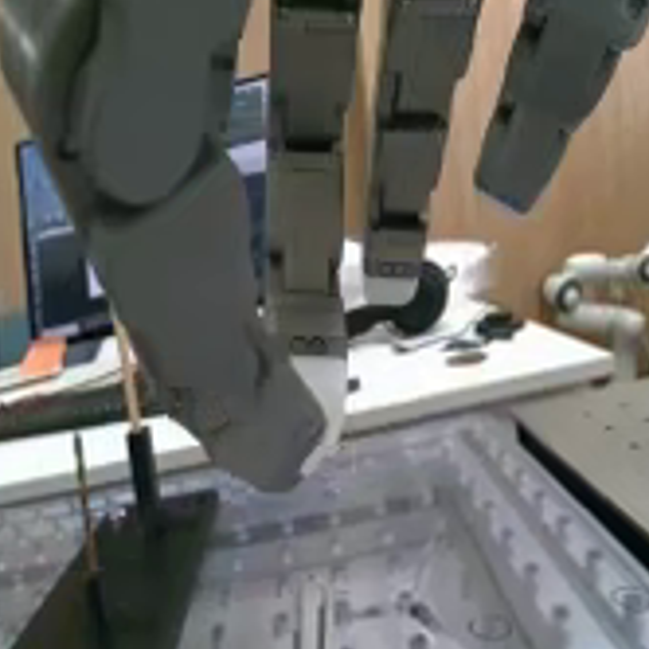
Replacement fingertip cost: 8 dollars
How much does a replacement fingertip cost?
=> 8 dollars
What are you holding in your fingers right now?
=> Nothing that I can see.
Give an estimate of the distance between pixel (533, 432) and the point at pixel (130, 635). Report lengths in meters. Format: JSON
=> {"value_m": 0.24}
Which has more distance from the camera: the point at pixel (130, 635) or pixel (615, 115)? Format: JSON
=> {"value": "pixel (615, 115)"}
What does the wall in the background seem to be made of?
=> Wood or wood-look panelling.
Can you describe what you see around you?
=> Grey robotic fingers hang down over a clear plastic container, with a dark stand holding thin upright sticks to the left. Behind them is a white table with a black curved object and some clutter on it, and a screen stands at the left. A light-coloured robot arm is visible on the right, in front of a wood-toned wall.
